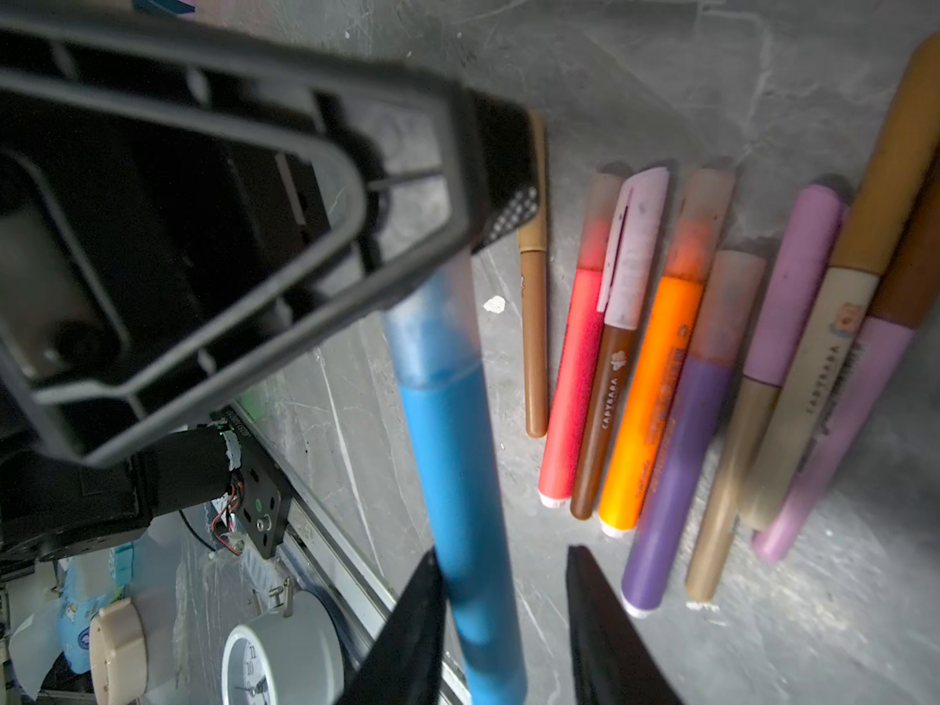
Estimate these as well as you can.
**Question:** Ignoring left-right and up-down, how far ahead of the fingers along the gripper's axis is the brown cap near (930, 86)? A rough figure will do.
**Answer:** 6 centimeters.

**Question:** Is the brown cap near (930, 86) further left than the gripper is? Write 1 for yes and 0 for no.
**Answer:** 0

